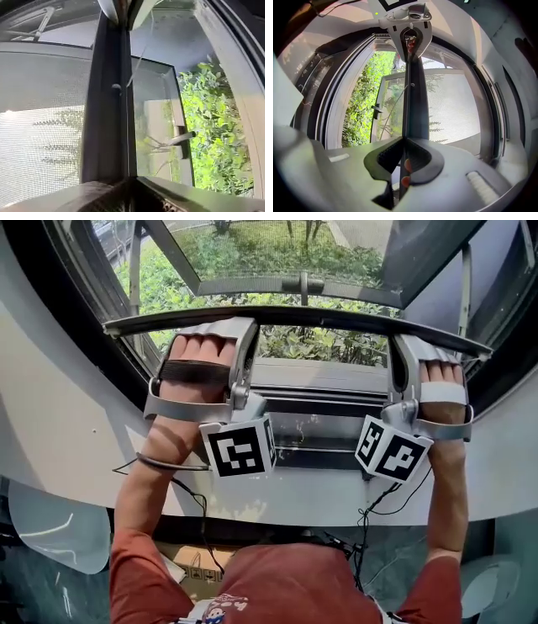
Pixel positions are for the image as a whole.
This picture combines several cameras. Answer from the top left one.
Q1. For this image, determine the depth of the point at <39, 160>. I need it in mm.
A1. Roughly 305 mm.

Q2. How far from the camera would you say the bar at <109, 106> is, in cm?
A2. I'd estimate 12.3 cm.

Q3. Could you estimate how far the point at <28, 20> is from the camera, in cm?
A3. Looks like 32.7 cm.

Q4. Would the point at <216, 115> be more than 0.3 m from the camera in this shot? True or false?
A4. True

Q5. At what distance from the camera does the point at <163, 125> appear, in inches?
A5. 19.4 in.

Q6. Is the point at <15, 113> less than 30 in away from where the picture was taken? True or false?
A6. True

